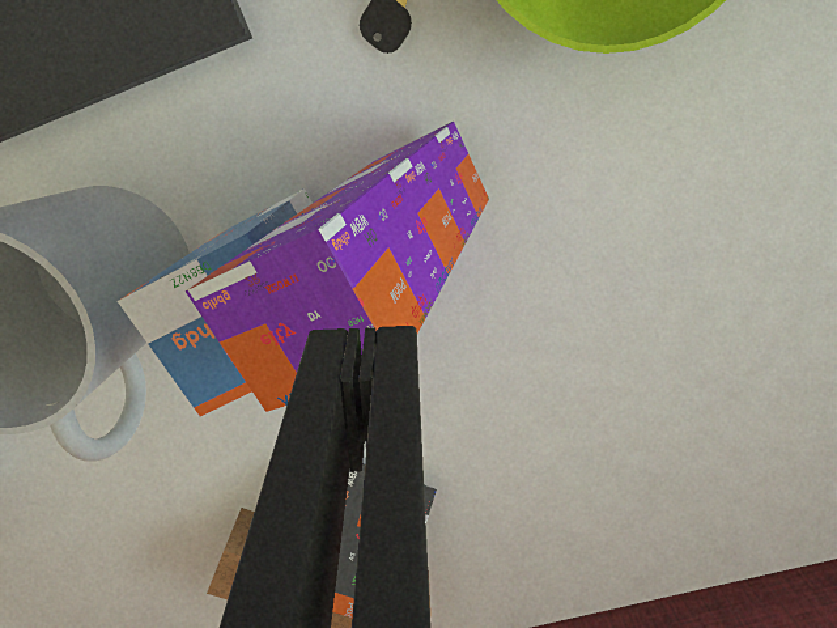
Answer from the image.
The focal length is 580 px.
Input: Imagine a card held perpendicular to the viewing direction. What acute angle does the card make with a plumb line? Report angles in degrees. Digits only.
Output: 71
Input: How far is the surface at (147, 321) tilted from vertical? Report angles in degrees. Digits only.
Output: 90
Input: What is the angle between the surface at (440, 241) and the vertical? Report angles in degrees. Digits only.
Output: 18
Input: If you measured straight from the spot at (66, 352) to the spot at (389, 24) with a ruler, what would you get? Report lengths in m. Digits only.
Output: 0.23
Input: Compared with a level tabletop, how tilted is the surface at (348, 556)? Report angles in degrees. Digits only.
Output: 32
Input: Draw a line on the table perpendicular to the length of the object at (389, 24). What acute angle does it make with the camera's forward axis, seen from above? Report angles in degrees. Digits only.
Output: 54
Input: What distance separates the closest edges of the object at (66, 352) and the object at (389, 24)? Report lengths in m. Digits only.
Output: 0.14
